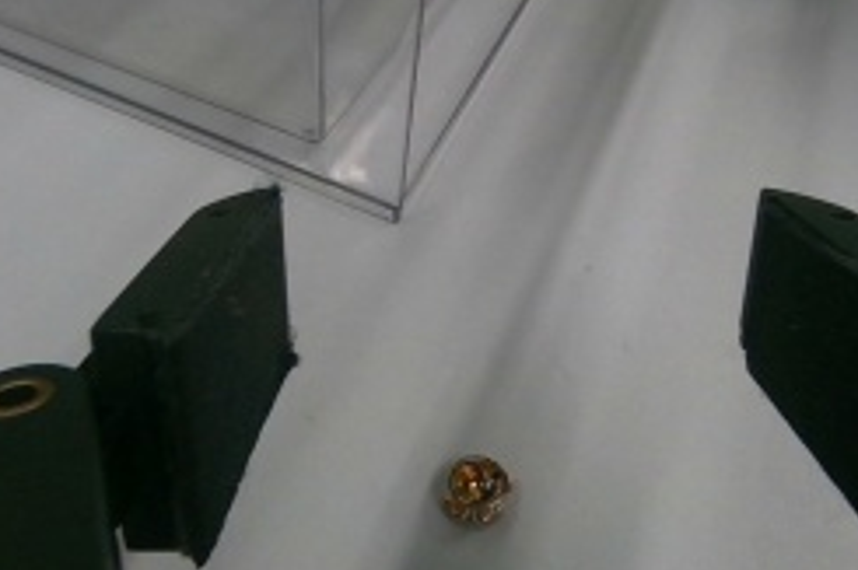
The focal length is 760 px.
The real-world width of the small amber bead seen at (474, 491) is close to twelve millimetres.
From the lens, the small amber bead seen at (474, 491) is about one hundred forty-one millimetres away.
